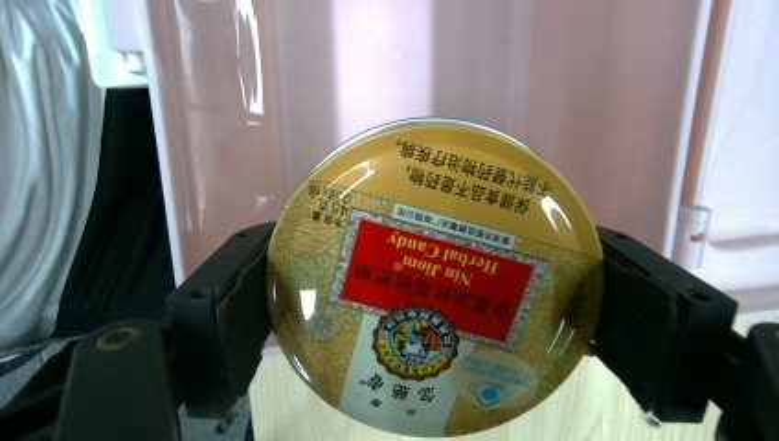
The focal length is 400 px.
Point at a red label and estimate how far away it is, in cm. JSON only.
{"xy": [410, 269], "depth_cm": 7.0}
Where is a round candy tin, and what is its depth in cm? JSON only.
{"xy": [436, 272], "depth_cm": 7.0}
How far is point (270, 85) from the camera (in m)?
0.228
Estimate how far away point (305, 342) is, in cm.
7.6
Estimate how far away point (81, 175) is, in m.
0.273
